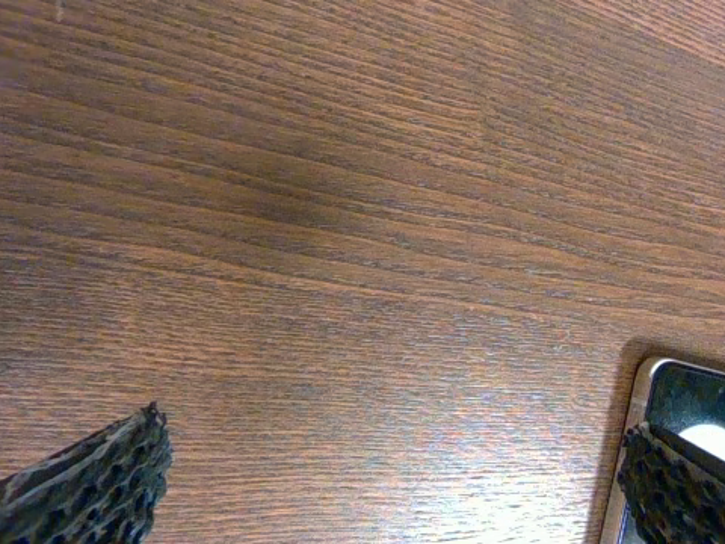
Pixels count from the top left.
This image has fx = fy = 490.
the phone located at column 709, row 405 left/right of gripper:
right
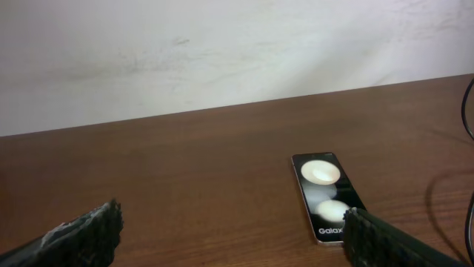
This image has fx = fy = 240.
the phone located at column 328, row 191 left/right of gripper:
right
